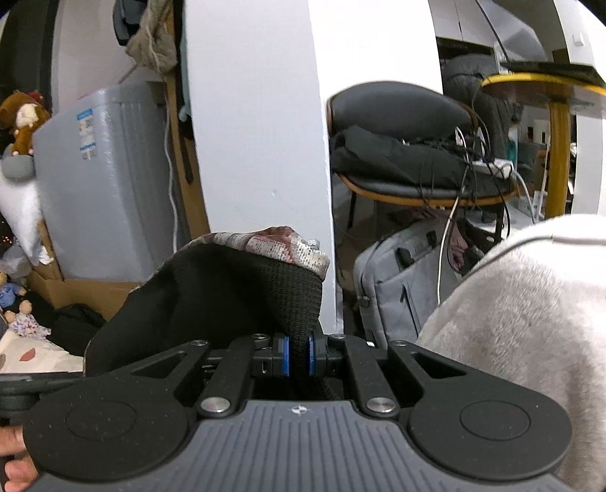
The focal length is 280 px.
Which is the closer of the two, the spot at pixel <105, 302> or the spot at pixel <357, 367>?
The spot at pixel <357, 367>

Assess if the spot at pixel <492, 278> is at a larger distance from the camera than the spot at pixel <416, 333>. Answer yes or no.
No

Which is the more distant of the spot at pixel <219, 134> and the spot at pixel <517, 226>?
The spot at pixel <517, 226>

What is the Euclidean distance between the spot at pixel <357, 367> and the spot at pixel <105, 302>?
91.2 centimetres

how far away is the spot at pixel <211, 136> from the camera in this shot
45.4 centimetres

